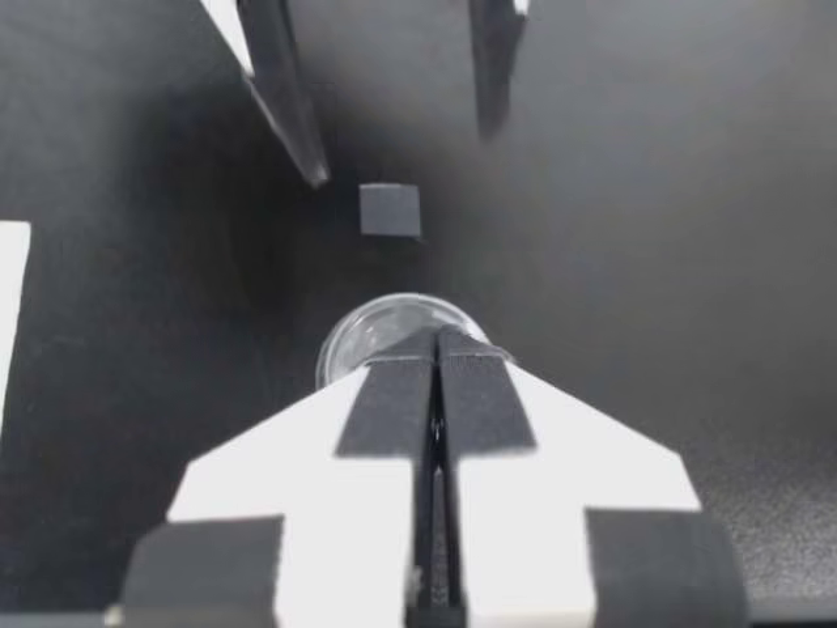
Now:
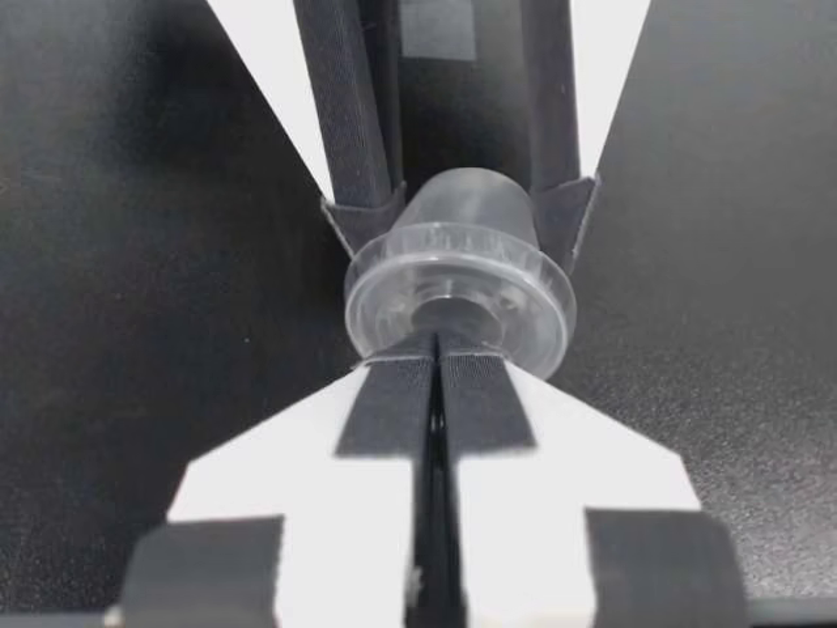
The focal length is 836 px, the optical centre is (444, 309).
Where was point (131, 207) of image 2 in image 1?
[142, 363]
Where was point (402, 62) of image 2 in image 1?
[360, 238]
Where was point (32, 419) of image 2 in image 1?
[60, 539]
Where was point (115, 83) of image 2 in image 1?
[131, 262]
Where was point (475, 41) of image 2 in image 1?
[420, 219]
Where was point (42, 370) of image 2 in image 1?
[69, 499]
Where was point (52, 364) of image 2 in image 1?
[78, 493]
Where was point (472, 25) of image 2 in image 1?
[417, 206]
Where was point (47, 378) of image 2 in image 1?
[74, 505]
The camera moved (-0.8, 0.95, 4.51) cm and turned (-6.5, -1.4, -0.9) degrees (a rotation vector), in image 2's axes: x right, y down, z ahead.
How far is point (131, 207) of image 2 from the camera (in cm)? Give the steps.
Same point in image 1: (142, 363)
Lens distortion: small
With the camera's turn undone = (142, 363) rotated by (6.5, 1.4, 0.9) degrees = (165, 263)
Shift in y = 263 - 207 = 56 px
Pixels from centre = 263 - 309 = -46 px
Depth = (focal length · move down - pixels from centre · move ahead) / shift = (836 · 0.95 - (-46) · 4.51) / 56 = (794.2 - (-207.46)) / 56 = 1001.66 / 56 = 17.9 cm
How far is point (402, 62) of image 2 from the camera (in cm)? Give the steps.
Same point in image 1: (360, 238)
Lens distortion: small
With the camera's turn undone = (360, 238) rotated by (6.5, 1.4, 0.9) degrees = (381, 140)
Shift in y = 140 - 62 = 78 px
Pixels from centre = 140 - 309 = -169 px
Depth = (focal length · move down - pixels from centre · move ahead) / shift = (836 · 0.95 - (-169) · 4.51) / 78 = (794.2 - (-762.19)) / 78 = 1556.39 / 78 = 20.0 cm
